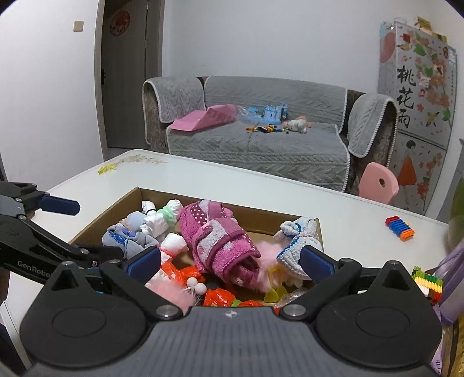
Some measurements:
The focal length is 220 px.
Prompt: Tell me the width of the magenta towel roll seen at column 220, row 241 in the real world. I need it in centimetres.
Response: The real-world width of the magenta towel roll seen at column 220, row 241 is close to 7.2 cm.

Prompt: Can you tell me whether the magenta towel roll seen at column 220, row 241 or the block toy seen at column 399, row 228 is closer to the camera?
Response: Between the magenta towel roll seen at column 220, row 241 and the block toy seen at column 399, row 228, the lens is nearest to the magenta towel roll.

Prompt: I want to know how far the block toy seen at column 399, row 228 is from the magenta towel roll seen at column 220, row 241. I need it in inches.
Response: Taking depth into account, the block toy seen at column 399, row 228 and the magenta towel roll seen at column 220, row 241 are 15.0 in apart.

